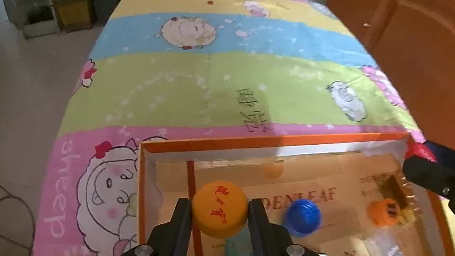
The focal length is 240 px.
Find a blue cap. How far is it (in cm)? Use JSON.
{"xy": [302, 217], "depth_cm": 17.4}
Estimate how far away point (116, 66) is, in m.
0.28
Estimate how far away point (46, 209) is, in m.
0.16
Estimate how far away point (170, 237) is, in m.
0.09
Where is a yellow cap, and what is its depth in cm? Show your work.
Pixel: (220, 203)
Edges: (219, 180), (219, 238)
Size in pixels = 238 − 180 = 58 px
True size ≈ 3.0 cm
Distance = focal length × true size / size in pixels = 240 × 3.0 / 58 = 12.4 cm
